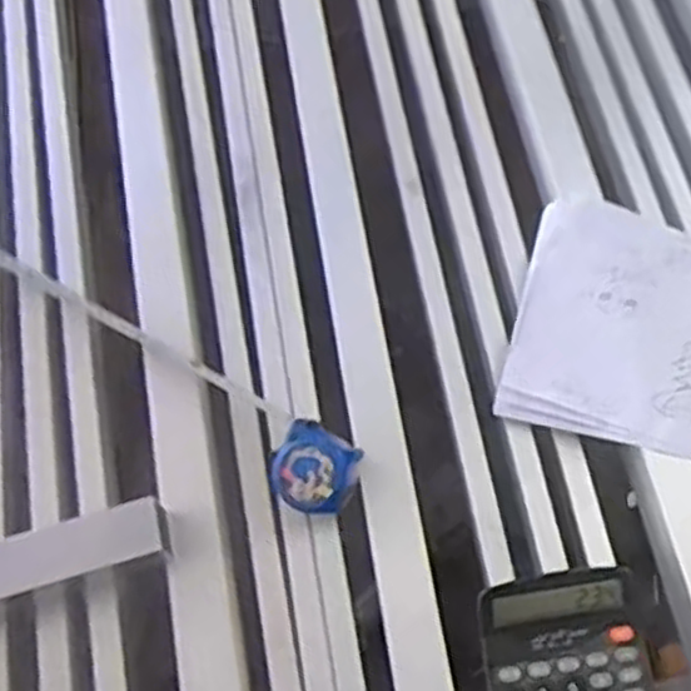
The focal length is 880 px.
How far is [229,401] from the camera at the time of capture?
727 millimetres

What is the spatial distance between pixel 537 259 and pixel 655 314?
11.5cm

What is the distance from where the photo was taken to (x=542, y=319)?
740 millimetres

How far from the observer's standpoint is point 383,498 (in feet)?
2.29

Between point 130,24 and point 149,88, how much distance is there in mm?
84

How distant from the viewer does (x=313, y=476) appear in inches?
26.53

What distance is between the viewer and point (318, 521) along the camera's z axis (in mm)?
706

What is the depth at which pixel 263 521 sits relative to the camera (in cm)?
72.0

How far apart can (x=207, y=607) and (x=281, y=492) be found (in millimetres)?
109

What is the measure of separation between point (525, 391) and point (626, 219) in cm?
19.8

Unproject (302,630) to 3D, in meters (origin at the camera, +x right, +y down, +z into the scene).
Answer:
(-0.029, 0.217, 0.702)

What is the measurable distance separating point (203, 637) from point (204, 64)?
599 millimetres

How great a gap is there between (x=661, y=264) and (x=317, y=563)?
1.280ft

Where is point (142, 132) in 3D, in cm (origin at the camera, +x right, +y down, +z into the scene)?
(-21.3, -23.1, 96.9)

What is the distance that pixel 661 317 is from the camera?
730 millimetres

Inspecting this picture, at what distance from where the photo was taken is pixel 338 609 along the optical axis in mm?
699

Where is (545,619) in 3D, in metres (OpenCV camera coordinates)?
(0.147, 0.198, 0.635)

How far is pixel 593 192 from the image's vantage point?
2.592 feet
